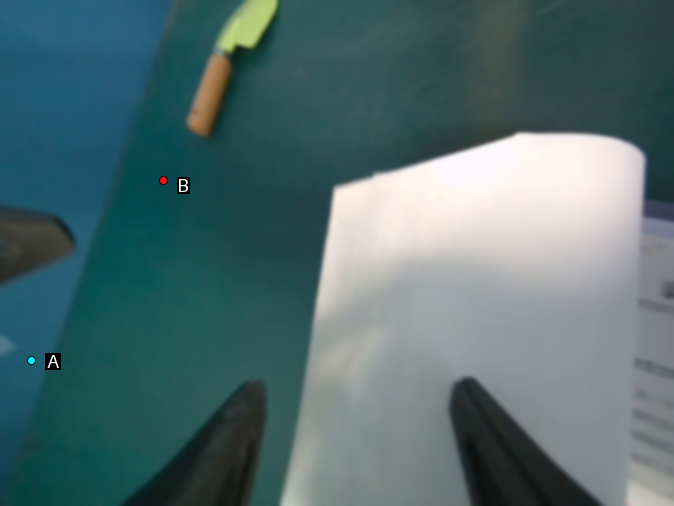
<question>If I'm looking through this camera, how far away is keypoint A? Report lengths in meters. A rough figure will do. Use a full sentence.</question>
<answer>The range from the camera to keypoint A is 0.35 m.</answer>
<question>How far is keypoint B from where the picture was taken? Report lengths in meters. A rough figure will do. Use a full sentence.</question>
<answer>From the lens, keypoint B is about 0.34 m away.</answer>
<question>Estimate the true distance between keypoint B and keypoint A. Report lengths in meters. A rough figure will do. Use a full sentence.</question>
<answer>Keypoint A lies at a distance from keypoint B of about 0.24 m.</answer>
